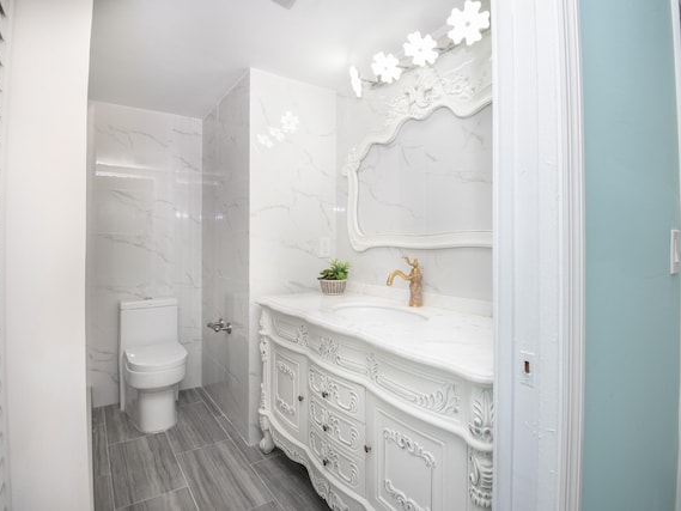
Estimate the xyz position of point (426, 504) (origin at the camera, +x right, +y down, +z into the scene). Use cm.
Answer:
(26, 75, 103)

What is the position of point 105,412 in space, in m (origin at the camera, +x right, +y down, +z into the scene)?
(-1.74, 1.16, 2.53)

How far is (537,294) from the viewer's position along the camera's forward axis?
688 millimetres

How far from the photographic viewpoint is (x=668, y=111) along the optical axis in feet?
3.44

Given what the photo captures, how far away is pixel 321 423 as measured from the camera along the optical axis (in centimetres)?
149

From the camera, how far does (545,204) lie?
67cm

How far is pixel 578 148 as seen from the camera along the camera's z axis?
0.67m

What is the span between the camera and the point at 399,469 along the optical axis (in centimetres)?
112

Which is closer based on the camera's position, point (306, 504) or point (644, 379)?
point (644, 379)

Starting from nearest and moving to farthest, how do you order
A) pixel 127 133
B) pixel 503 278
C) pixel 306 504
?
1. pixel 503 278
2. pixel 306 504
3. pixel 127 133

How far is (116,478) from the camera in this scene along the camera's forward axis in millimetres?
1809

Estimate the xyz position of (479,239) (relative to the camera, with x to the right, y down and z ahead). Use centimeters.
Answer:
(61, -7, 152)

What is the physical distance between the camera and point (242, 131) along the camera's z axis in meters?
2.22

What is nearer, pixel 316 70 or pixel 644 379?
pixel 644 379

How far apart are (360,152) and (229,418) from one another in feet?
6.62

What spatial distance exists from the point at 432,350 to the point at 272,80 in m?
1.96

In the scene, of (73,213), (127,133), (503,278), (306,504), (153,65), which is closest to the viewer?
(503,278)

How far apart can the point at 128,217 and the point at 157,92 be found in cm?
97

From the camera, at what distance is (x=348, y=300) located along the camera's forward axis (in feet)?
6.36

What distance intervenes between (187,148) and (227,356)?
1756 millimetres

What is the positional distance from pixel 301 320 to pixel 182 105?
2.08m

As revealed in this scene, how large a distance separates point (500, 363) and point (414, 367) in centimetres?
35

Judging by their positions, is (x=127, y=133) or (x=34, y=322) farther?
(x=127, y=133)
